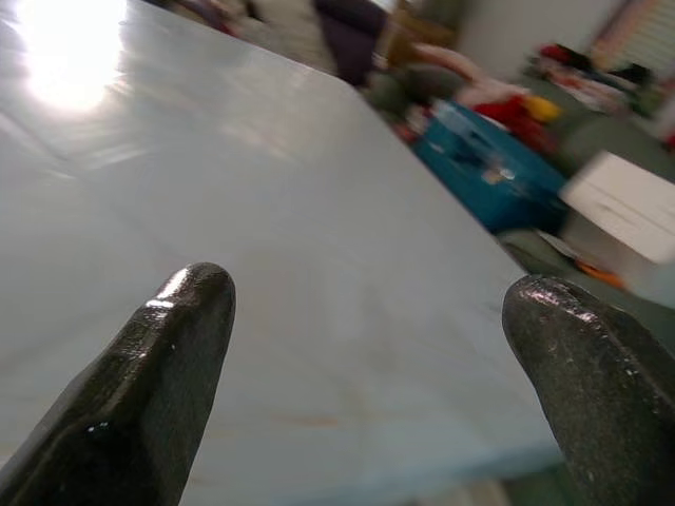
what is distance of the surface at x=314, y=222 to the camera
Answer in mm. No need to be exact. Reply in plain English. Depth: 364 millimeters.
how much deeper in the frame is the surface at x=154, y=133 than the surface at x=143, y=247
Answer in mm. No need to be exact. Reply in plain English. Approximately 120 millimeters.
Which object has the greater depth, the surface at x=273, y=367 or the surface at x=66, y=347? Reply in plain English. The surface at x=273, y=367 is further.
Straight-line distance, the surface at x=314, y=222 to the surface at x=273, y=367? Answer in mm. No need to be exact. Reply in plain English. roughly 166 millimeters
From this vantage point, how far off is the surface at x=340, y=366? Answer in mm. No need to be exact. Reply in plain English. It's 242 millimeters away.
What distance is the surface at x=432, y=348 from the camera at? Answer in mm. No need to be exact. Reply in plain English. It's roughly 291 millimeters from the lens.
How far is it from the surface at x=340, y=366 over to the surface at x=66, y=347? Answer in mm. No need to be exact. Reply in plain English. I get 133 millimeters.
